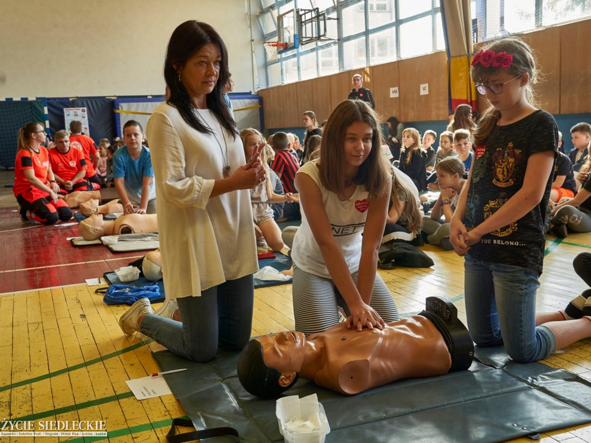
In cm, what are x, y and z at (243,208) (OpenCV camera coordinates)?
(-27, -7, 286)

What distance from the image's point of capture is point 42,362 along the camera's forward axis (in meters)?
3.00

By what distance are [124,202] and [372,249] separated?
4333 mm

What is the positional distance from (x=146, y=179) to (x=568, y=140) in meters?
6.76

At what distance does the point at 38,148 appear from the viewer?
323 inches

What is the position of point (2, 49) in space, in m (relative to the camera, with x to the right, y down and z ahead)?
(-8.83, -5.17, 16.48)

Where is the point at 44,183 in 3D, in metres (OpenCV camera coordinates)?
(-3.90, -0.60, 8.49)

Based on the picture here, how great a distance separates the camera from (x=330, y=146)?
2620mm

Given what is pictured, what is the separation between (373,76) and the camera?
1343 centimetres

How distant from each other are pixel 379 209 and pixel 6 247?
5533 millimetres

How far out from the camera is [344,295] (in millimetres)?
2538

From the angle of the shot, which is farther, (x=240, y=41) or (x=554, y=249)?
(x=240, y=41)

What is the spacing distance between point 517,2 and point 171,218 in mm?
8930

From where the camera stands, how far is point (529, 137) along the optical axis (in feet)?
8.04

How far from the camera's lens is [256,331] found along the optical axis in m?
3.39

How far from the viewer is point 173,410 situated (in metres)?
2.39

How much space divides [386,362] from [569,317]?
1.33 meters

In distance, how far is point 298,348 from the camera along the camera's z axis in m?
2.29

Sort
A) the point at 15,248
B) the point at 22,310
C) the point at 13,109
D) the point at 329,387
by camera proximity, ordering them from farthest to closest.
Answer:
the point at 13,109
the point at 15,248
the point at 22,310
the point at 329,387

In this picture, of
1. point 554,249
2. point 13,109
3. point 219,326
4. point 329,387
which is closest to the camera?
point 329,387

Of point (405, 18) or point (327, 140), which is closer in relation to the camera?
point (327, 140)

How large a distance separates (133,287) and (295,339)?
2398 mm

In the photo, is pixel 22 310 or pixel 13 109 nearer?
pixel 22 310
